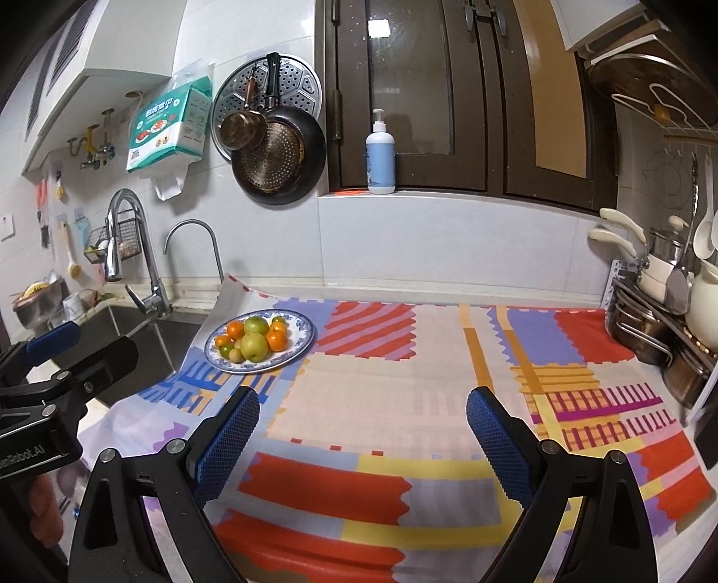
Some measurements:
measured depth of the point at (x=181, y=361) = 48.2 centimetres
measured depth of the point at (x=480, y=319) = 55.4 centimetres
measured depth of the point at (x=212, y=495) = 6.2 centimetres
measured depth of the point at (x=361, y=367) = 43.3 centimetres
measured depth of the point at (x=160, y=224) = 64.2 centimetres
